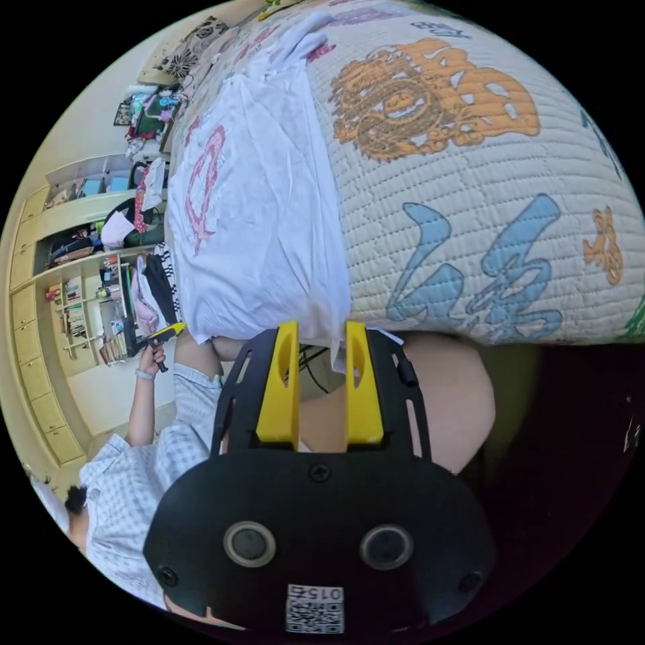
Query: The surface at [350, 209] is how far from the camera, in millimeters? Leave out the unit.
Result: 140
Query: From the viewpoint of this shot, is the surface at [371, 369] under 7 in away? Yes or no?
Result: yes
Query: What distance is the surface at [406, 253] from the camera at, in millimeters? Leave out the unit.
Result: 124
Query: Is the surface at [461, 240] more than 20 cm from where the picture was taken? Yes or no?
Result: no
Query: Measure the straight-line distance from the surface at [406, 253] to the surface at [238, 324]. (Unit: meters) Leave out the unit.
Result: 0.321
